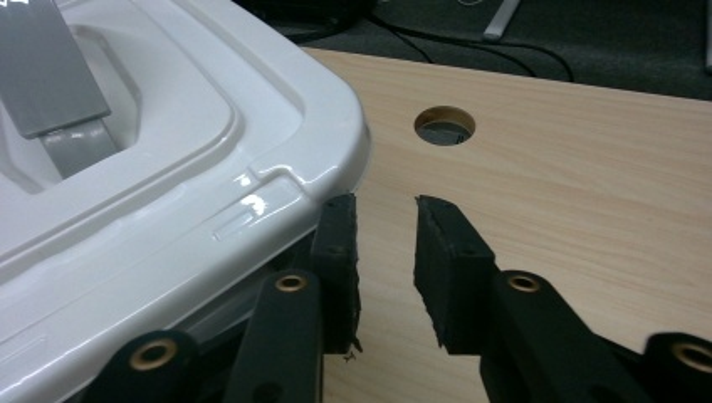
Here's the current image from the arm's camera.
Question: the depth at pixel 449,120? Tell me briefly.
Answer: The estimated depth of pixel 449,120 from the camera is 32.2 cm.

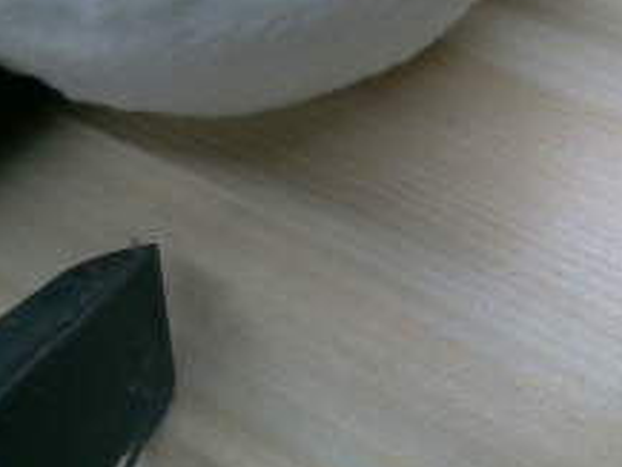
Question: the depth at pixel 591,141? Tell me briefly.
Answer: The estimated depth of pixel 591,141 from the camera is 12.4 cm.

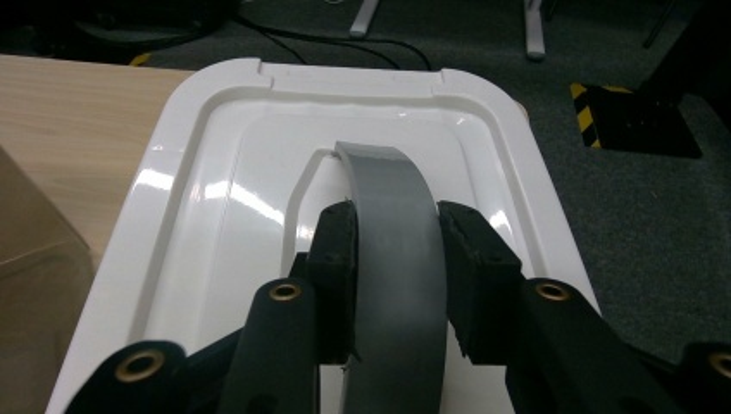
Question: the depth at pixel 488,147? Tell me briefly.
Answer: The estimated depth of pixel 488,147 from the camera is 22.1 cm.

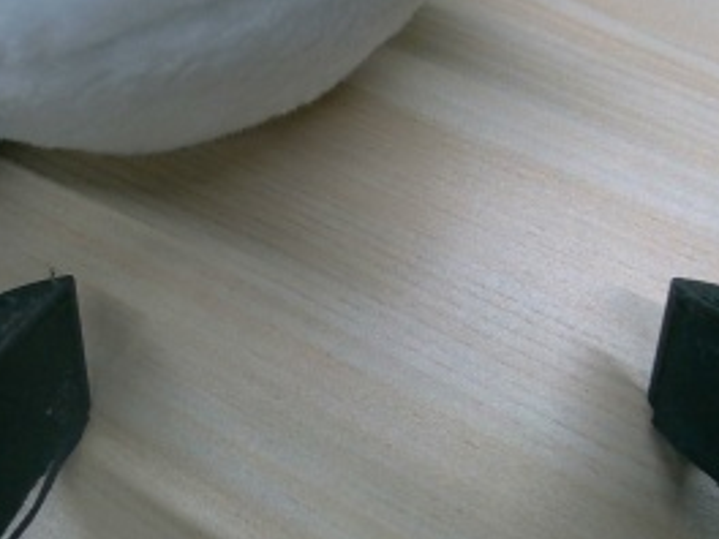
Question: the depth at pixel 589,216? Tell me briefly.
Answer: The estimated depth of pixel 589,216 from the camera is 12.9 cm.

